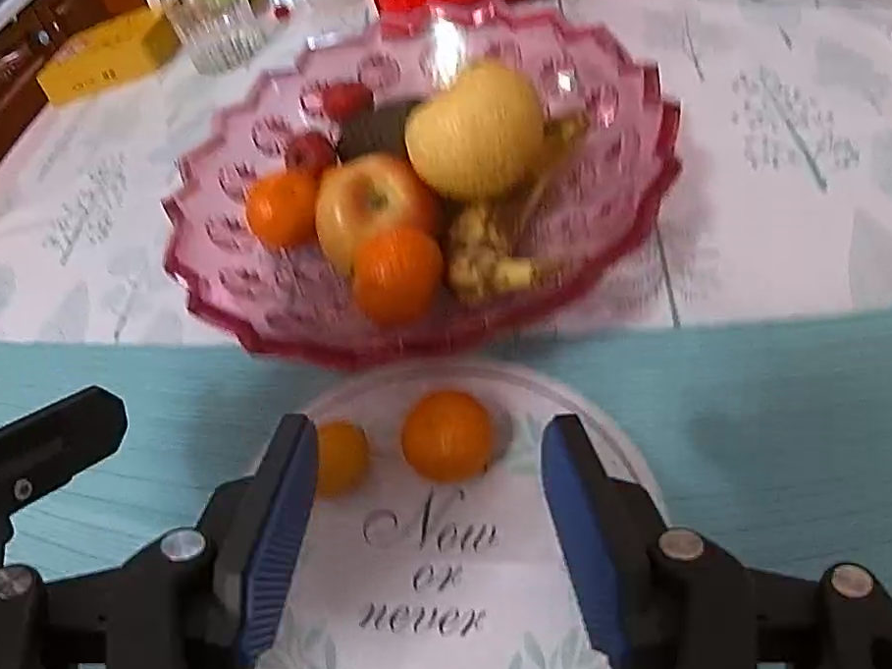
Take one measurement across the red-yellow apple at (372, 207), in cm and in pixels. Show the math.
Real span ≈ 5.9 cm
Endpoints: (317, 234), (423, 183)
Span in pixels = √((423 - 317)² + (234 - 183)²) = 118 px
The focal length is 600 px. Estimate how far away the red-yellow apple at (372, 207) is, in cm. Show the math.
Depth = focal length · real span / span in pixels = 600 · 5.9 / 118 = 30.0 cm
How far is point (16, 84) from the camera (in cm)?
127.4
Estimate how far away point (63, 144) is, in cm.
55.7
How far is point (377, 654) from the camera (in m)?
0.211
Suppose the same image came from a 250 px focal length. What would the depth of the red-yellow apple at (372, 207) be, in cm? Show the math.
Depth = focal length · real span / span in pixels = 250 · 5.9 / 118 = 12.5 cm
